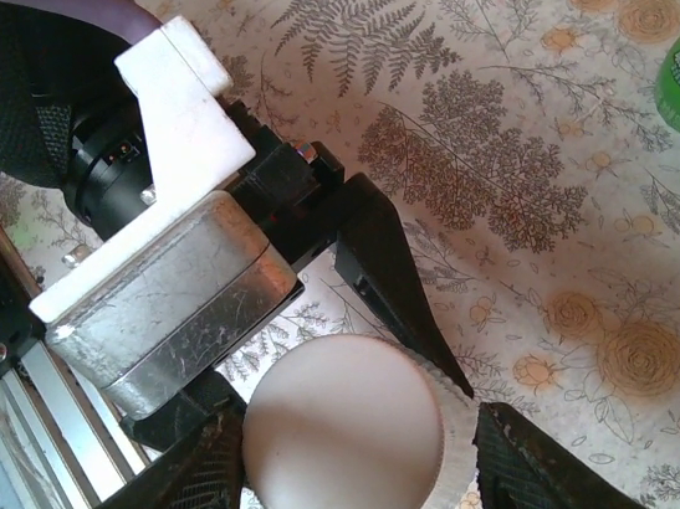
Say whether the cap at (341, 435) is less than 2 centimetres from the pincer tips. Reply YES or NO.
YES
